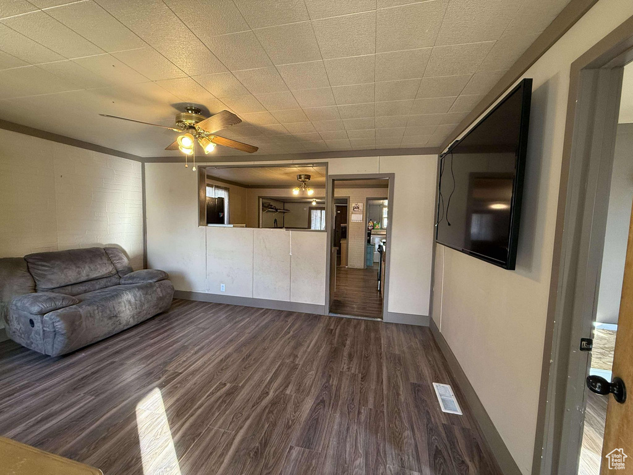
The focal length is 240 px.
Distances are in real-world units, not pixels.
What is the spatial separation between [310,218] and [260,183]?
106 inches

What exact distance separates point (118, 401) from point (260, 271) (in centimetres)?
239

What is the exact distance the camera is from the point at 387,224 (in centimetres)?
361

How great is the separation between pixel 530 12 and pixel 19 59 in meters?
3.13

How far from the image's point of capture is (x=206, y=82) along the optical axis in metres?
1.87

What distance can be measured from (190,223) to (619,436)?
4.87m

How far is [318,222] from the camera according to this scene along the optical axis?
916 centimetres

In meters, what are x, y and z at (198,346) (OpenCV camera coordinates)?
(-1.39, 1.28, 2.81)

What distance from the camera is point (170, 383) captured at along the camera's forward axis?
215 cm

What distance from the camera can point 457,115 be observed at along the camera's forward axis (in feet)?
7.68

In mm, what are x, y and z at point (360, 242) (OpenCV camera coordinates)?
(1303, 139, 7105)

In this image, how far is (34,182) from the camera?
299 centimetres

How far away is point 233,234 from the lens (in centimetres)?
418

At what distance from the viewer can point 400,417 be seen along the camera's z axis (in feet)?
6.01

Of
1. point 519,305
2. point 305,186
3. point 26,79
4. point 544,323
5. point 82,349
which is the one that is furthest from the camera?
point 305,186

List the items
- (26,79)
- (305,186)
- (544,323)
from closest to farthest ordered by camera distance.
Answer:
(544,323) → (26,79) → (305,186)

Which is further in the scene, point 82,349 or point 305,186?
point 305,186

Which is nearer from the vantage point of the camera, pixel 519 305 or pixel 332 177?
pixel 519 305

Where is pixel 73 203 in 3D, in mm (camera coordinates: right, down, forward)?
(-3483, -482, 3404)

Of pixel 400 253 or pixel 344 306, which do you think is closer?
pixel 400 253

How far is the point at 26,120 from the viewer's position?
8.94 ft

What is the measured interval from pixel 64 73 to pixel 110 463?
2689mm

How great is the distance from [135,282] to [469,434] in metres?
4.28
